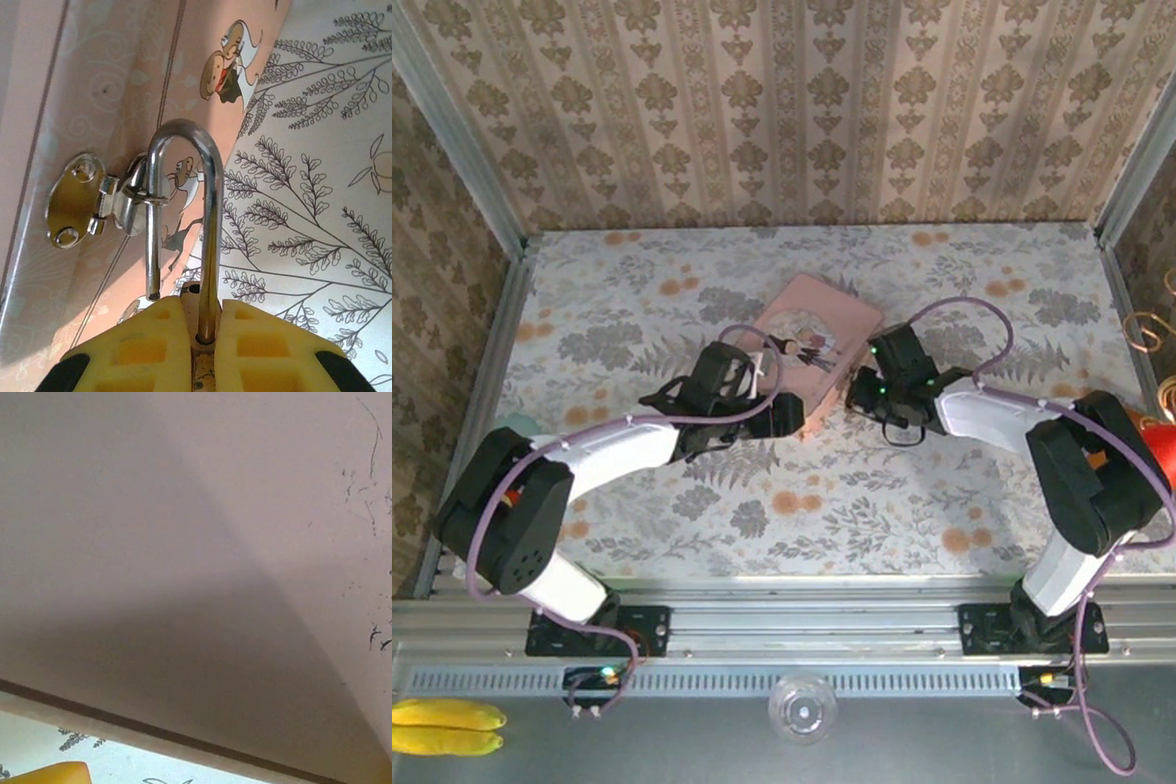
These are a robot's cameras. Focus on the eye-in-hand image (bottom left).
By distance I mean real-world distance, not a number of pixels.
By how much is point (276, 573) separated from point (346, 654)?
0.89 inches

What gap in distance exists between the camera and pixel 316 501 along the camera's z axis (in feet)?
0.303

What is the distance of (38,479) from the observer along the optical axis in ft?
0.240

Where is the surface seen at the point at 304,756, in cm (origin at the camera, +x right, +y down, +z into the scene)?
(2.1, 3.2, 8.3)

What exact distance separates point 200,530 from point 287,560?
19mm

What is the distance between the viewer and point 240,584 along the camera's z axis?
0.275 ft

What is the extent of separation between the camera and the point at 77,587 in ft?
0.241

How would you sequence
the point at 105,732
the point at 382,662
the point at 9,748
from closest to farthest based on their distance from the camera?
1. the point at 105,732
2. the point at 382,662
3. the point at 9,748

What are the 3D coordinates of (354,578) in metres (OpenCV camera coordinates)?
(0.034, -0.002, 0.093)

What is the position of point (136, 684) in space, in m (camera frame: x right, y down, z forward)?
(-0.010, 0.016, 0.075)

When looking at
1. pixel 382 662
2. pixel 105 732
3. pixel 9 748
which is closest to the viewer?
pixel 105 732

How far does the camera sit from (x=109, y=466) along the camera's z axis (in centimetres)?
7.7

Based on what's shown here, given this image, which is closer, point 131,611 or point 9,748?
point 131,611

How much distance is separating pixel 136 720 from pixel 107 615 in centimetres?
1.8

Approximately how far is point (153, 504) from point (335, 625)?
0.043 m

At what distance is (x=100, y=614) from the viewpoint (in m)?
0.074

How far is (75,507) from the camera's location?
0.245 feet

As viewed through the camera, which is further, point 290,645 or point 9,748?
point 9,748

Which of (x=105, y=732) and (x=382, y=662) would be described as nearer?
(x=105, y=732)

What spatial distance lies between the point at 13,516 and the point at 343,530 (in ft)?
0.206

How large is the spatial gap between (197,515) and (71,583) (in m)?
0.025

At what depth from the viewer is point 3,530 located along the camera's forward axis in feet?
0.232

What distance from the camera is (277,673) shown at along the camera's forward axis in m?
0.084
